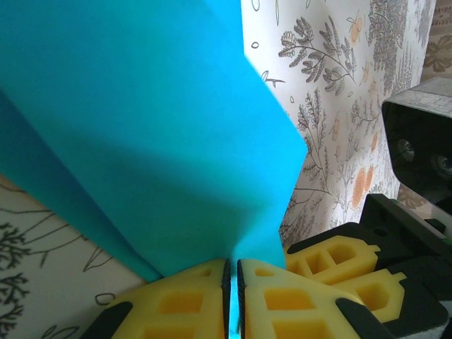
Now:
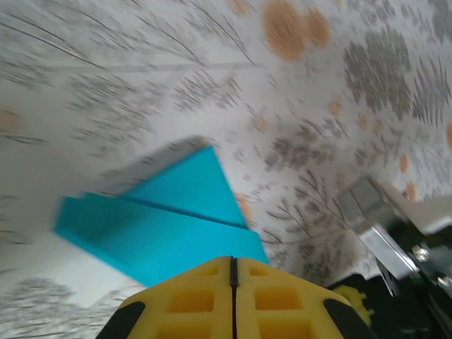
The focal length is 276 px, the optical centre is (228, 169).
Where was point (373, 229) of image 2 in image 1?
moved
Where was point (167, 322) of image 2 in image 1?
on the gripper
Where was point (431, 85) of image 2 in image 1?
[405, 77]
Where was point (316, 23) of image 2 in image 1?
out of view
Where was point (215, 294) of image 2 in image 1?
on the gripper
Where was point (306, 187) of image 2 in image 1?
[310, 116]
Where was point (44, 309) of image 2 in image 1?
out of view
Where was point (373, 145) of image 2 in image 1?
[365, 106]
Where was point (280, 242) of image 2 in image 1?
hidden
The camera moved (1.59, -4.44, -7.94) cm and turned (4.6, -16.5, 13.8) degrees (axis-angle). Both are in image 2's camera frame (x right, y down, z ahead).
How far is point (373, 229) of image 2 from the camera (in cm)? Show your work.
Match in image 1: it moved, so can't triangulate
Estimated depth ≈ 12.3 cm
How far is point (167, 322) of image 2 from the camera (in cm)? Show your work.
Match in image 1: it moves with the camera, so can't triangulate
Estimated depth ≈ 5.8 cm
